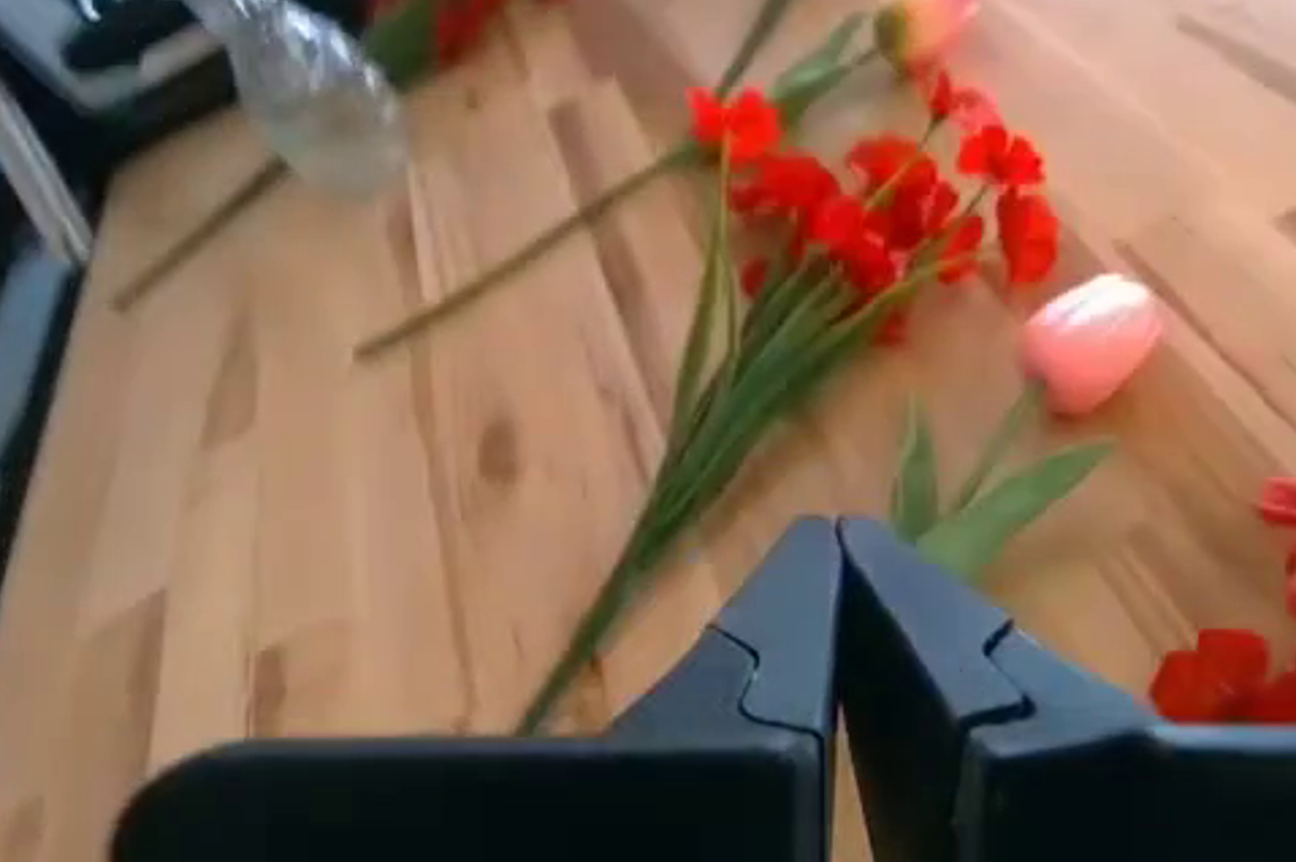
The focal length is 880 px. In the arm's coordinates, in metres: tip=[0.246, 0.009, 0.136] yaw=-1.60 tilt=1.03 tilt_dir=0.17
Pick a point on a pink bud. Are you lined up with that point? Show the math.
Pink bud: at (1088, 342)
Where the gripper would land if lowered vertically: (992, 806)
Gap right in the picture ≈ 0.050 m
Gap up in the picture ≈ 0.124 m
Picture right, in the arm's axes = (cos(yaw), sin(yaw)) = (cos(-1.60), sin(-1.60)) = (-0.029, -1.000)
Picture up, in the arm's axes = (-sin(yaw), cos(yaw)) = (1.000, -0.029)
Move = gap right × picture right + gap up × picture up = 0.050 × (-0.029, -1.000) + 0.124 × (1.000, -0.029) = (0.123, -0.054) m
Target = tip + move = (0.246, 0.009) + (0.123, -0.054) = (0.369, -0.045) m
Length of the move = √(0.123² + (-0.054)²) = 0.134 m
Lined up (within 0.02 m)? 0.134 ≥ 0.02, so no
